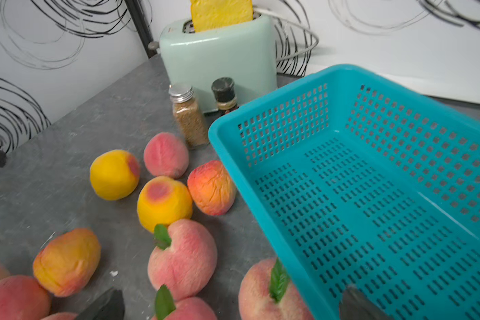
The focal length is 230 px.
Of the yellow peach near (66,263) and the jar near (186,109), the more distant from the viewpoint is the jar.
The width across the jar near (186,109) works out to 47 mm.
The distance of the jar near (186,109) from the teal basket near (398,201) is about 346 mm.
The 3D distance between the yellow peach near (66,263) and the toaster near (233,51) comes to 386 mm.
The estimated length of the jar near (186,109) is 116 mm.
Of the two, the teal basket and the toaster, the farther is the toaster.
